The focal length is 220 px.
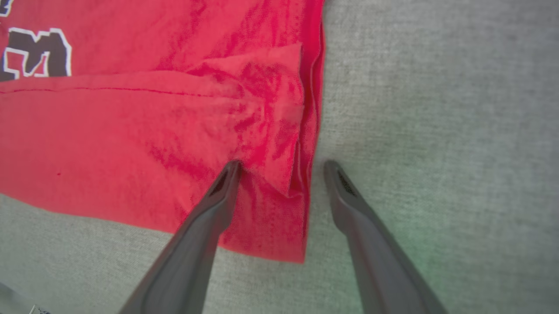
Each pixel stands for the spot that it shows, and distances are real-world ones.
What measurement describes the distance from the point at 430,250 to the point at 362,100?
0.07 metres

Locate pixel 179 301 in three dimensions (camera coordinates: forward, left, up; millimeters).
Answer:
(52, 25, -38)

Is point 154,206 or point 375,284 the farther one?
point 154,206

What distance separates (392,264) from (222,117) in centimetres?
8.6

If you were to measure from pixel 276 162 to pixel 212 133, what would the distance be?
0.04m

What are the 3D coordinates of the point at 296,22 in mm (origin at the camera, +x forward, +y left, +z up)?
(88, -8, 54)

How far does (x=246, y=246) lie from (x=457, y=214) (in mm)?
93

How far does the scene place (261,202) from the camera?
0.326 feet

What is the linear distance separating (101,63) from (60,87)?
0.03 metres

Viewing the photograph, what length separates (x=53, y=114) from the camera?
0.403 ft

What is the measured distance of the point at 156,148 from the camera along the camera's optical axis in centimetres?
10.8

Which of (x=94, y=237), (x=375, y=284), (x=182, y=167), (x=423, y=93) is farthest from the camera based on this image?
(x=94, y=237)

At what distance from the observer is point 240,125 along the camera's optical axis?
0.322 feet

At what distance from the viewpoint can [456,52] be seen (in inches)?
3.10

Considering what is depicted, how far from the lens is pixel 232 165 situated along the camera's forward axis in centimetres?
9.6

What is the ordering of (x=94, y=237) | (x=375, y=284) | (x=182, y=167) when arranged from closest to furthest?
(x=375, y=284), (x=182, y=167), (x=94, y=237)

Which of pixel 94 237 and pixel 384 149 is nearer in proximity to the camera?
pixel 384 149

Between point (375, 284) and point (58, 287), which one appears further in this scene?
point (58, 287)

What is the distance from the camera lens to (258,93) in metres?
0.10

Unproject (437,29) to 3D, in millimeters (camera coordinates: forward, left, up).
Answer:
(80, -62, 48)

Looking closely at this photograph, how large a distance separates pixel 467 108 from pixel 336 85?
0.166 ft

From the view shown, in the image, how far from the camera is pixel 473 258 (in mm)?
83

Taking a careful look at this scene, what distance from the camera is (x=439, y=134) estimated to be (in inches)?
3.22
